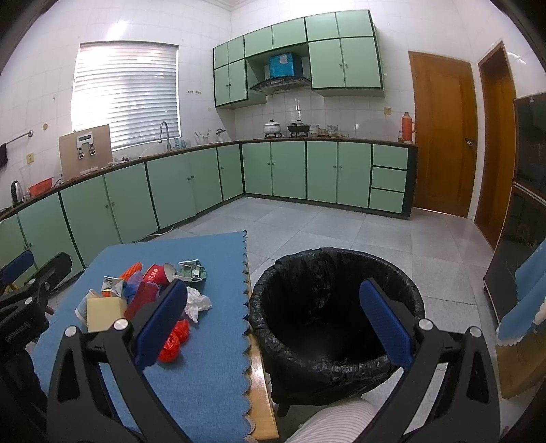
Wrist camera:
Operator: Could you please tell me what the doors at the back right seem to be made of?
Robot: Brown wood
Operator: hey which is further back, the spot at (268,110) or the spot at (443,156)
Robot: The spot at (268,110).
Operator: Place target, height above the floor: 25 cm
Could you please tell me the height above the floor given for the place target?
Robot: The height given for the place target is 25 cm above the floor.
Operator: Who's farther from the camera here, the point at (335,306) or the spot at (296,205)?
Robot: The spot at (296,205).
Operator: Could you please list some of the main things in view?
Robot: Green cabinets, large black tub, blue-topped table, assorted small items, wooden doors, window blinds
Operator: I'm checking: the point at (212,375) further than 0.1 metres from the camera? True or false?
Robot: True.
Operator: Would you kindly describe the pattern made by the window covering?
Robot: Horizontal slats
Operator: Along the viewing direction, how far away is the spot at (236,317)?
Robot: 0.34 metres.
